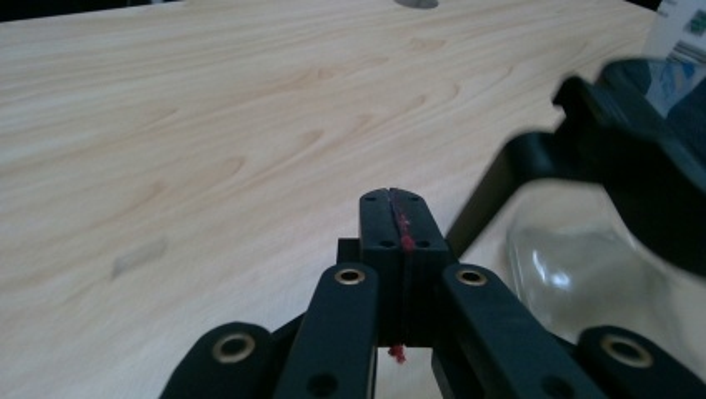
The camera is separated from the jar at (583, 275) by 16 cm.
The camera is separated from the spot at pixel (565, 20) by 38 cm.
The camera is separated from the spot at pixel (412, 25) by 34 cm.
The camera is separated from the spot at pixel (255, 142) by 21 cm.
